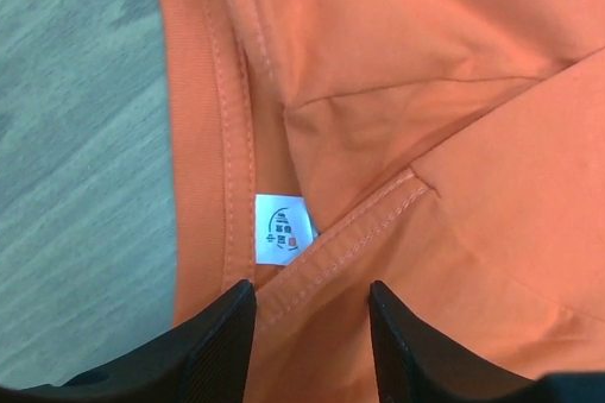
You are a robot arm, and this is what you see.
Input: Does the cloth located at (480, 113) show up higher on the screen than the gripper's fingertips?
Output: Yes.
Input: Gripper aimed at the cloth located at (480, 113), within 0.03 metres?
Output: no
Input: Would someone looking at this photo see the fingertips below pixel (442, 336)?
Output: No.
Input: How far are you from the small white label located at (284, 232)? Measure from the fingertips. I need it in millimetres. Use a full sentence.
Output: The Euclidean distance from the gripper fingertips to the small white label located at (284, 232) is 26 millimetres.
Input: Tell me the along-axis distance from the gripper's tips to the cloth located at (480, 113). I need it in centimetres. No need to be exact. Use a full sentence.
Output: Along the gripper's pointing direction, the cloth located at (480, 113) lies ahead of the fingertips by 5 centimetres.
